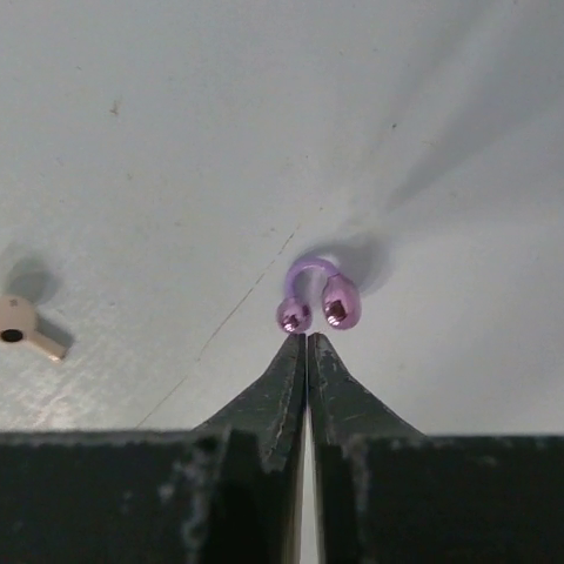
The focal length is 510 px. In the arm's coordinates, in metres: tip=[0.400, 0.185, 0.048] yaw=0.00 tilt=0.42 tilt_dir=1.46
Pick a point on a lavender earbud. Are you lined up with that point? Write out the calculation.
Lavender earbud: pixel (340, 294)
Going straight down, the gripper lands at: (302, 292)
Offset right in the picture ≈ 0.013 m
Offset up in the picture ≈ 0.003 m
Picture right, in the arm's axes = (cos(yaw), sin(yaw)) = (cos(0.00), sin(0.00)) = (1.000, 0.000)
Picture up, in the arm's axes = (-sin(yaw), cos(yaw)) = (0.000, 1.000)
Move = offset right · picture right + offset up · picture up = 0.013 · (1.000, 0.000) + 0.003 · (0.000, 1.000) = (0.013, 0.003) m
New position = tip + move = (0.400, 0.185) + (0.013, 0.003) = (0.413, 0.188) m
Distance to move = √(0.013² + 0.003²) = 0.013 m
Lined up (within 0.02 m)? 0.013 < 0.02, so yes
